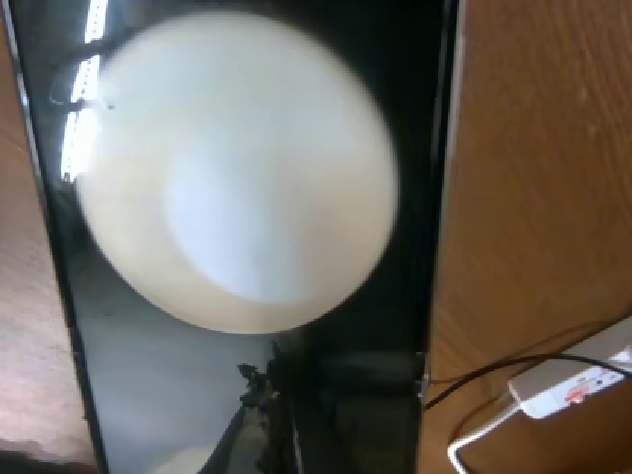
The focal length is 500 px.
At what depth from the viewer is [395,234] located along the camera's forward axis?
75 mm

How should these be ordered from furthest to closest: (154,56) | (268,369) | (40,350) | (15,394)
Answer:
(15,394)
(40,350)
(268,369)
(154,56)

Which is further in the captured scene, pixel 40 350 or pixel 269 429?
pixel 40 350

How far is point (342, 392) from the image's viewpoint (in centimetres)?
8.9

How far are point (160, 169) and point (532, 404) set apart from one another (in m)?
0.498

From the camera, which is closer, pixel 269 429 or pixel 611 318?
pixel 269 429

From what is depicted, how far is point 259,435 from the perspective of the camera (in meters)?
0.068

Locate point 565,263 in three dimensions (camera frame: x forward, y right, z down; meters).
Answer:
(0.383, 0.189, 0.020)

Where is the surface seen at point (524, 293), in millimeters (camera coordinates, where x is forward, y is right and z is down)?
(396, 164, 45)

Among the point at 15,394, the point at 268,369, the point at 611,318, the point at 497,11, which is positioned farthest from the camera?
the point at 611,318

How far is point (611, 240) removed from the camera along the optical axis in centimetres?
37.7

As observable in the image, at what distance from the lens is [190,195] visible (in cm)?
7.0

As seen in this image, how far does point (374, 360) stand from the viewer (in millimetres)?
86

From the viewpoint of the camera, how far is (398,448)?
0.096 m

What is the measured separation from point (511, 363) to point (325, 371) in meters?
0.425

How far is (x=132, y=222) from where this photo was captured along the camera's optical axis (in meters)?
0.071

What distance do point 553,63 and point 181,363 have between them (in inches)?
10.30

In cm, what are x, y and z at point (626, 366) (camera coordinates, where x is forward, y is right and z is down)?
(45.1, 27.6, 11.5)

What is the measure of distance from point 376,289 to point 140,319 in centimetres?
3.8

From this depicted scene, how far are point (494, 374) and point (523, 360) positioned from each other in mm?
29

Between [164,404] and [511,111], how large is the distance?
0.838 feet

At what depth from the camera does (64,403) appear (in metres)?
0.357

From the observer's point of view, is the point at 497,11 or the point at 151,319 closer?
the point at 151,319
